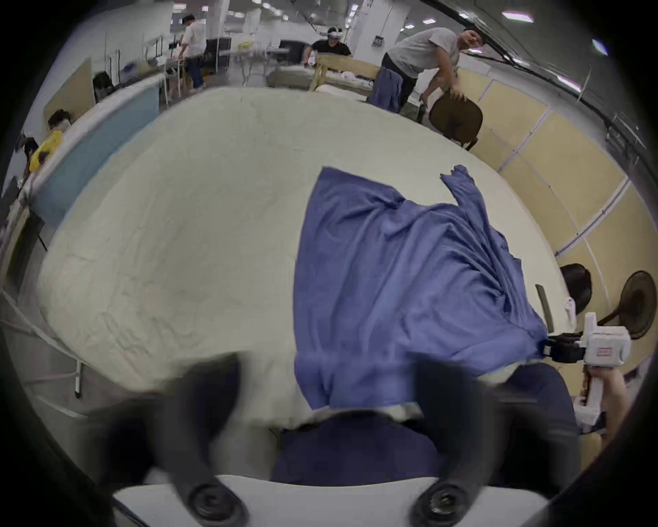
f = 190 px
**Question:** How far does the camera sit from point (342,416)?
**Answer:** About 169mm

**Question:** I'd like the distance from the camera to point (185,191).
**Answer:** About 255mm

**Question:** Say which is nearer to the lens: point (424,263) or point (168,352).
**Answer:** Point (168,352)

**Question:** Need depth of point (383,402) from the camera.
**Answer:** About 176mm

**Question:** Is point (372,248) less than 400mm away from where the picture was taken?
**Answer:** Yes

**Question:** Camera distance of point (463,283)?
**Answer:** About 281mm

